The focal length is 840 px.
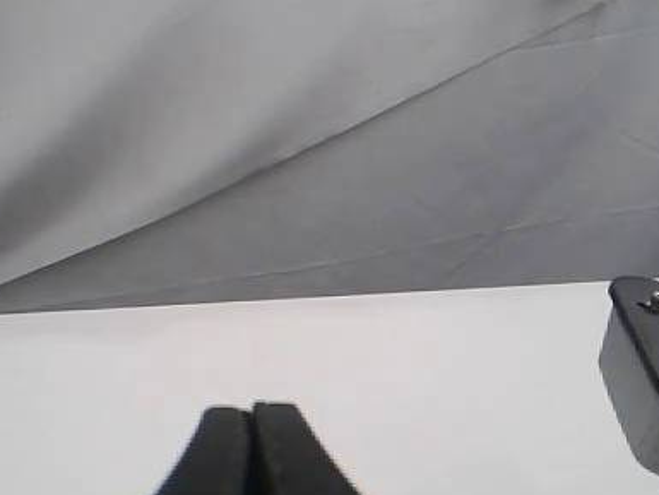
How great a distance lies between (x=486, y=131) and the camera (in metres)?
0.71

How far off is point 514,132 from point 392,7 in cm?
14.9

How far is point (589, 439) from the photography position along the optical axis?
1.187 feet

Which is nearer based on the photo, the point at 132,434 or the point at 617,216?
the point at 132,434

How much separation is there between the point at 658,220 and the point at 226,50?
1.310 feet

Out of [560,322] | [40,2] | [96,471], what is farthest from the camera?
[40,2]

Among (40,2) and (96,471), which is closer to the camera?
(96,471)

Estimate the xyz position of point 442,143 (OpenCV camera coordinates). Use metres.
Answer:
(0.092, -0.086, 0.715)

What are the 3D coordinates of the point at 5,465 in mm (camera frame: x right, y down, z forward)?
(-145, 98, 365)

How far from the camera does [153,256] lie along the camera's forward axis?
74.5 cm

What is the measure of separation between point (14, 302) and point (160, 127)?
0.727ft

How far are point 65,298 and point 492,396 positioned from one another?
1.606 feet

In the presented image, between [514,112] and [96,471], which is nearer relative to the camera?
[96,471]

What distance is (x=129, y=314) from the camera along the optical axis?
469 mm

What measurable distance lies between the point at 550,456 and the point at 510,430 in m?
0.02

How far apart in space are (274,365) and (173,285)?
35.4 cm

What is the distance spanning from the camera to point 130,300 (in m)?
0.76

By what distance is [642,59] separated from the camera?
0.70 metres

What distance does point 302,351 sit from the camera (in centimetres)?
43.2

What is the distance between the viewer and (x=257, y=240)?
740 mm

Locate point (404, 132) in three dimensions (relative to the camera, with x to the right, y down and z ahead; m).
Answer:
(0.061, -0.094, 0.708)

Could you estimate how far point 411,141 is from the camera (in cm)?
71.2

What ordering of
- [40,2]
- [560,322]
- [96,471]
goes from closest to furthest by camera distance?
[96,471] < [560,322] < [40,2]
